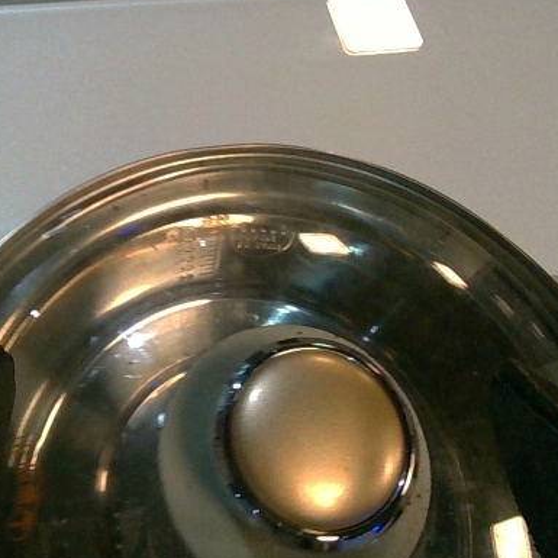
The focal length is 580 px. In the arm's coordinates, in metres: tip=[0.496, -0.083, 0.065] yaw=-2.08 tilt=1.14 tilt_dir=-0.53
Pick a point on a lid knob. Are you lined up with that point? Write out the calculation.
Lid knob: pixel (318, 438)
Spot straight below the gripper: (230, 430)
Error right in the image: about 0.019 m
Error up in the image: about -0.001 m
Image right, in the arm's axes = (cos(yaw), sin(yaw)) = (cos(-2.08), sin(-2.08)) = (-0.487, -0.873)
Image up, in the arm's axes = (-sin(yaw), cos(yaw)) = (0.873, -0.487)
Move = error right * image right + error up * image up = 0.019 * (-0.487, -0.873) + (-0.001) * (0.873, -0.487) = (-0.010, -0.016) m
Target = tip + move = (0.496, -0.083) + (-0.010, -0.016) = (0.486, -0.099) m
Length of the move = sqrt((-0.010)^2 + (-0.016)^2) = 0.019 m
Lined up (within 0.02 m)? 0.019 < 0.02, so yes
